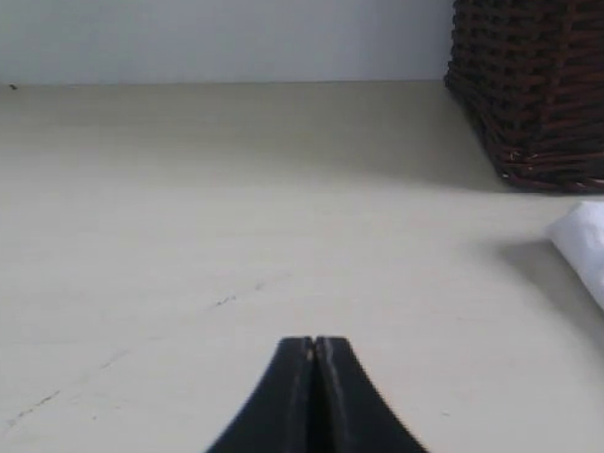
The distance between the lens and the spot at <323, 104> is 63 centimetres.
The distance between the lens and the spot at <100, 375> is 34 centimetres.
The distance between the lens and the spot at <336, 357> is 11 centimetres.
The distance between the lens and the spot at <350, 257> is 42 centimetres.
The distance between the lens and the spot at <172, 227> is 45 centimetres.
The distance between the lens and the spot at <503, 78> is 48 centimetres.
